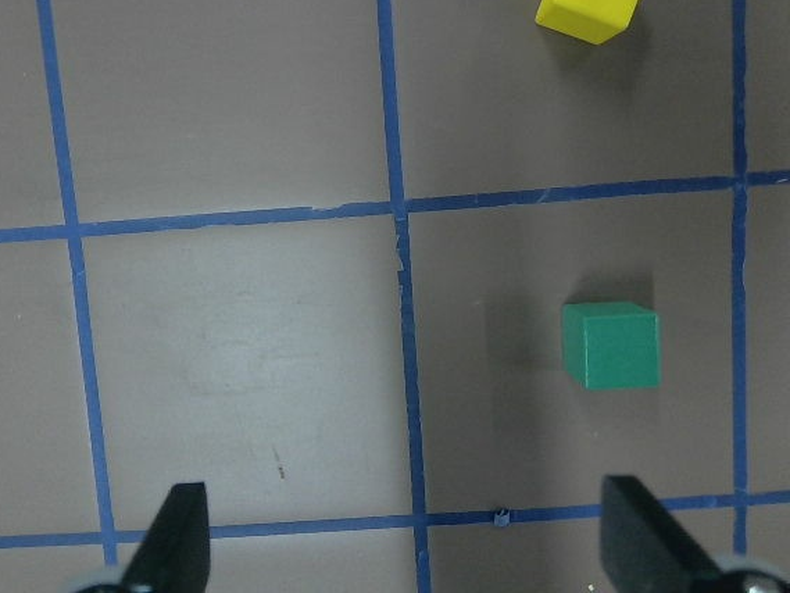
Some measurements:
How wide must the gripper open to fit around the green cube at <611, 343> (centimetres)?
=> 6.7
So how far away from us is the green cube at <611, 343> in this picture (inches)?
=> 16.6
